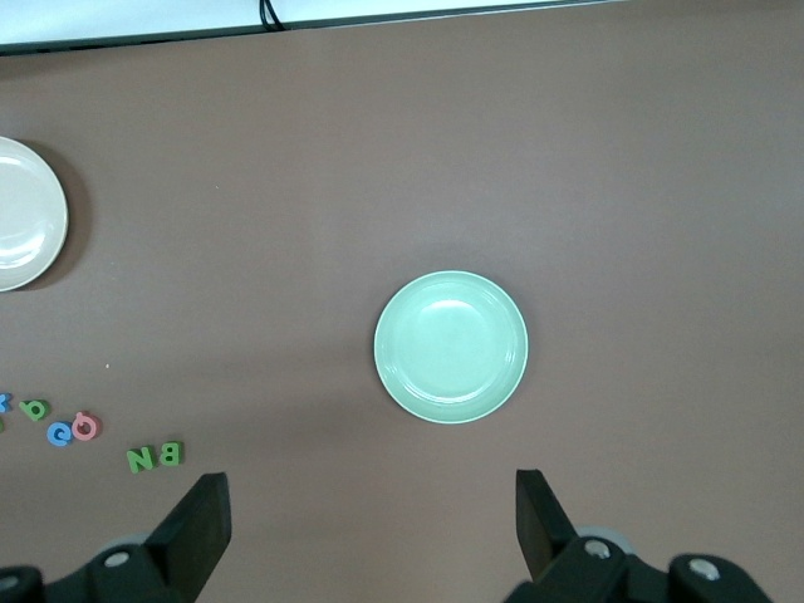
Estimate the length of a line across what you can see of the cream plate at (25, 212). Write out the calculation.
Actual span ≈ 16.2 cm
Edge pixels: (34, 152), (34, 279)
Apparent span = 279 - 152 = 127 px
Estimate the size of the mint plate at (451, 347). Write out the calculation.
Actual span ≈ 19.9 cm
Edge pixels: (373, 347), (528, 347)
Apparent span = 528 - 373 = 155 px
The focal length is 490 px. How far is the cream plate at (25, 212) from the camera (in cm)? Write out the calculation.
Depth = focal length · actual span / apparent span = 490 · 16.2 / 127 = 62.5 cm
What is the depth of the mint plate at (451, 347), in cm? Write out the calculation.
Depth = focal length · actual span / apparent span = 490 · 19.9 / 155 = 62.9 cm
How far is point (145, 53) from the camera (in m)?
0.631
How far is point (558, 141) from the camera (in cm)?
63.9
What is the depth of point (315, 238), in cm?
64.2
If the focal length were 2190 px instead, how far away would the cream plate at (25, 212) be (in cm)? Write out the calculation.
Depth = focal length · actual span / apparent span = 2190 · 16.2 / 127 = 279.4 cm
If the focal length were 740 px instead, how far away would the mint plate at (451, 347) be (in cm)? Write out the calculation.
Depth = focal length · actual span / apparent span = 740 · 19.9 / 155 = 95.0 cm
